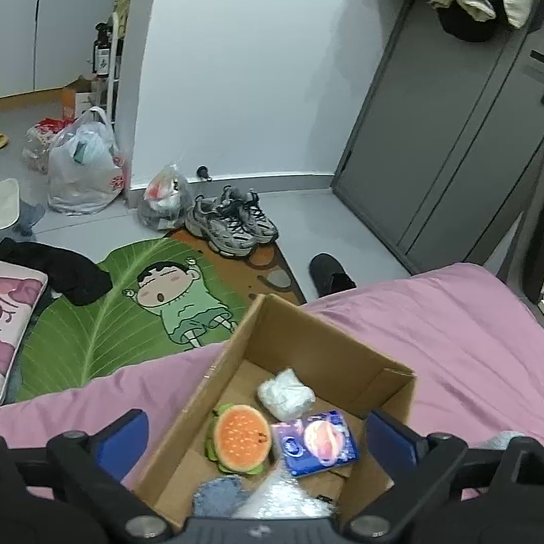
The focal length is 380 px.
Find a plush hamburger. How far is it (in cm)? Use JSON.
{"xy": [241, 438], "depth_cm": 30.1}
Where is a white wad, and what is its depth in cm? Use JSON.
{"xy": [285, 395], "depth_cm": 33.4}
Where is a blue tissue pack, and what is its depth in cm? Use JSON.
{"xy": [320, 442], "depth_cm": 31.7}
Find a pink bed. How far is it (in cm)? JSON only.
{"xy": [495, 350], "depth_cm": 48.2}
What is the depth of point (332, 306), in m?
0.488
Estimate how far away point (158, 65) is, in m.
0.884
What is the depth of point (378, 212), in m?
1.462
